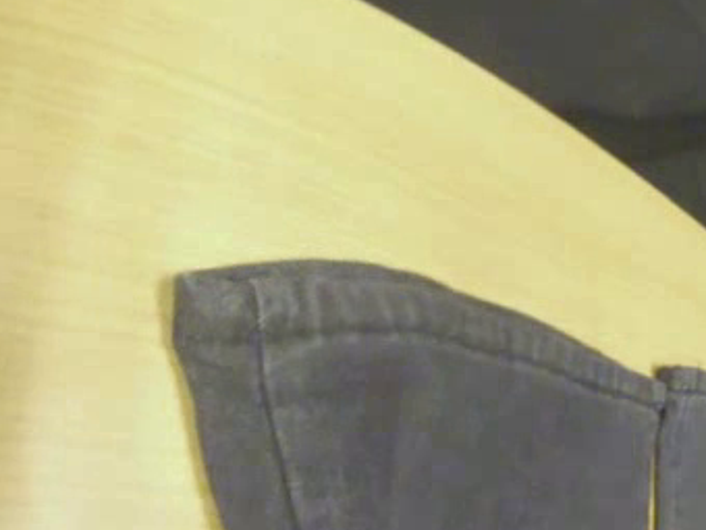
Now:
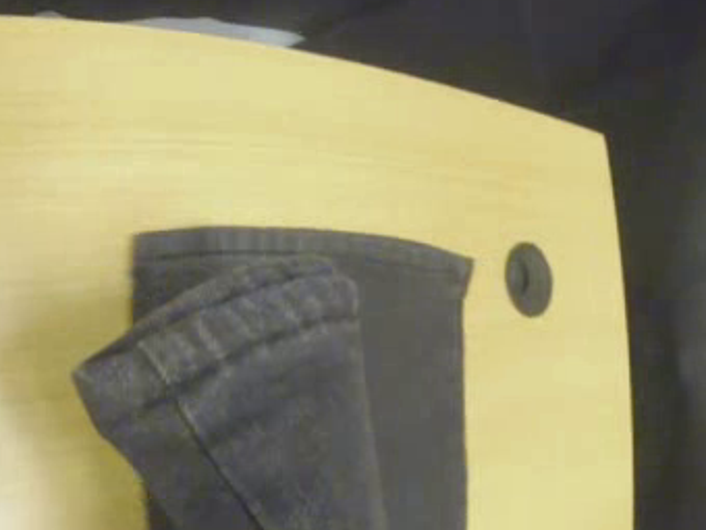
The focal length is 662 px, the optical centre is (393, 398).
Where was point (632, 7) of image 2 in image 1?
out of view
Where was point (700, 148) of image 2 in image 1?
out of view
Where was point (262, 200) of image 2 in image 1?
out of view
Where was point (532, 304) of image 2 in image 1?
out of view
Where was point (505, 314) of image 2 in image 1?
out of view
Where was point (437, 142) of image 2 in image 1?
out of view
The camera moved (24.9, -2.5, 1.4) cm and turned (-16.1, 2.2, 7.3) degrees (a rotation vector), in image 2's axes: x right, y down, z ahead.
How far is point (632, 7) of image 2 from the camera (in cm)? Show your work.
Same point in image 1: out of view, so can't triangulate
Estimated depth ≈ 76.3 cm
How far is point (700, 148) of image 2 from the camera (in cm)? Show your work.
Same point in image 1: out of view, so can't triangulate
Estimated depth ≈ 71.1 cm
